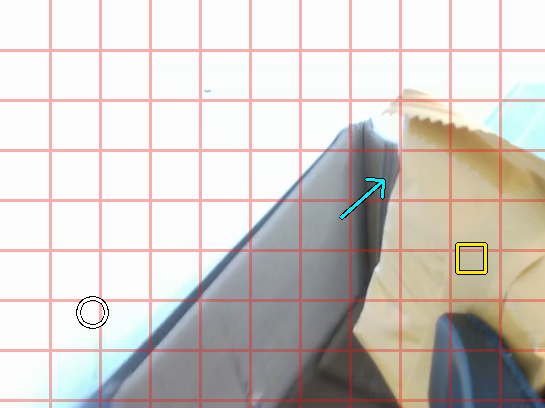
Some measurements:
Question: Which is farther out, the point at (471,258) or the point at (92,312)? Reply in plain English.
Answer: Farther: the point at (92,312)

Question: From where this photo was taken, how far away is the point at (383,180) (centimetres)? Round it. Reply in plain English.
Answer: The camera is 50 centimetres from the point at (383,180).

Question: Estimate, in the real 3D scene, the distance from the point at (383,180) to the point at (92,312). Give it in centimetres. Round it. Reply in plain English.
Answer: The distance is about 26 centimetres.

